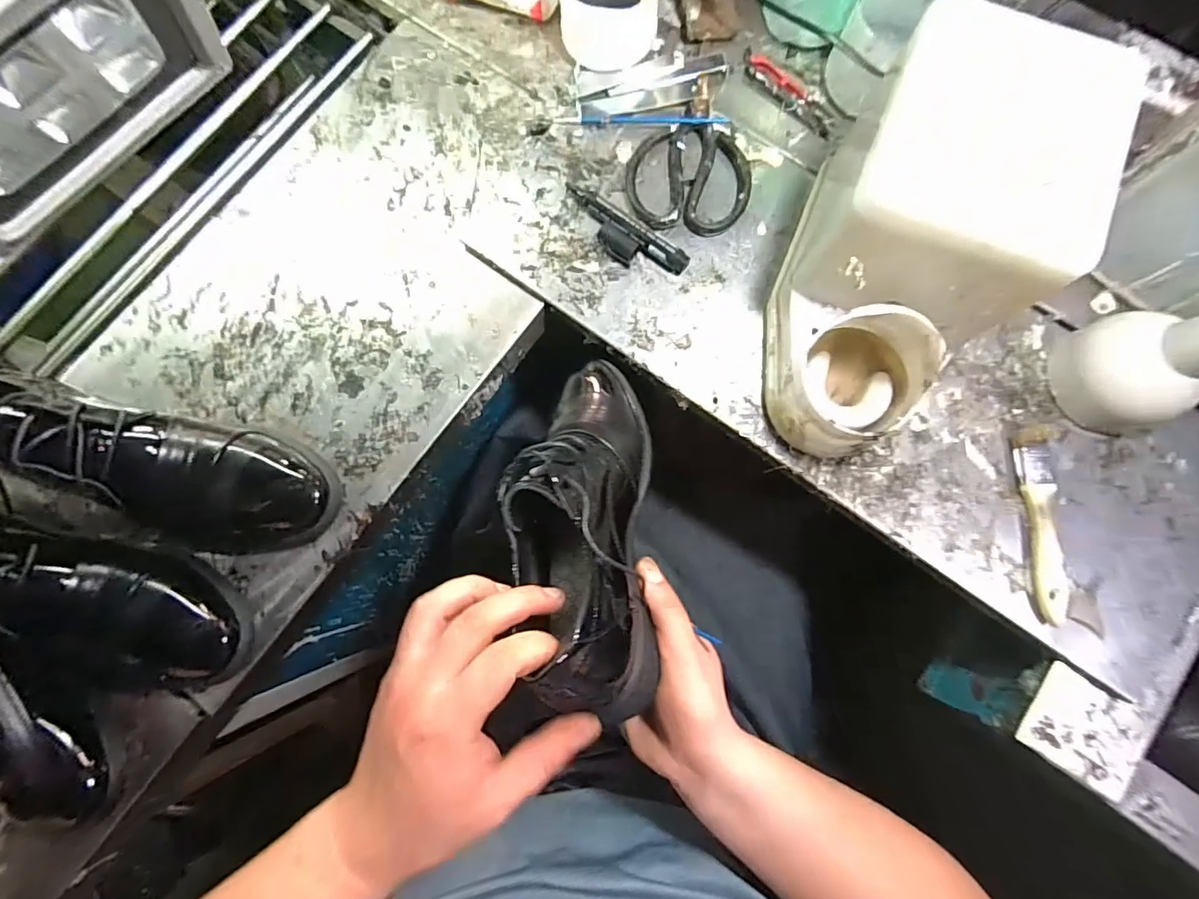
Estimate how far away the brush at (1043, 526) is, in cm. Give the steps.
Edges: (1028, 426), (1054, 626)
Real span across the line of sight ≈ 15.7 cm
Apparent span = √((1054 − 1028)² + (626 − 426)²) = 202 px
Focal length ≈ 510 px
Distance from the camera = focal length × real span ÷ apparent span = 510 × 15.7 ÷ 202 = 39.6 cm
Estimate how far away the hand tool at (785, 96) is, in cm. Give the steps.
Edges: (745, 57), (835, 130)
Real span across the line of sight ≈ 10.5 cm
Apparent span = √((835 − 745)² + (130 − 57)²) = 116 px
Distance from the camera = focal length × real span ÷ apparent span = 510 × 10.5 ÷ 116 = 46.2 cm
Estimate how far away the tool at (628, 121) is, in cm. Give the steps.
Edges: (526, 127), (729, 120)
Real span across the line of sight ≈ 18.6 cm
Apparent span = √((729 − 526)² + (127 − 120)²) = 203 px
Distance from the camera = focal length × real span ÷ apparent span = 510 × 18.6 ÷ 203 = 46.7 cm
